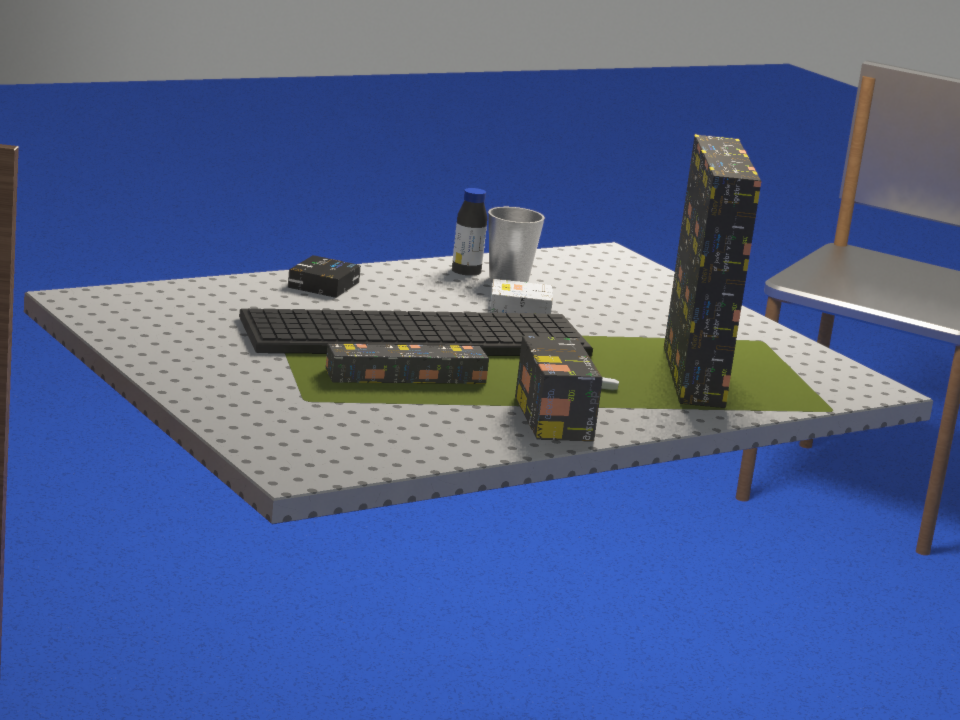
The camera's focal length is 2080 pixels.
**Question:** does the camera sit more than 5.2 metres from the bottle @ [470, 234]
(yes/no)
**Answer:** No

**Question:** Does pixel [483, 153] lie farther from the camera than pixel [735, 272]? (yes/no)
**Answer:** Yes

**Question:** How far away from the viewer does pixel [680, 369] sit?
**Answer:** Approximately 2.55 metres

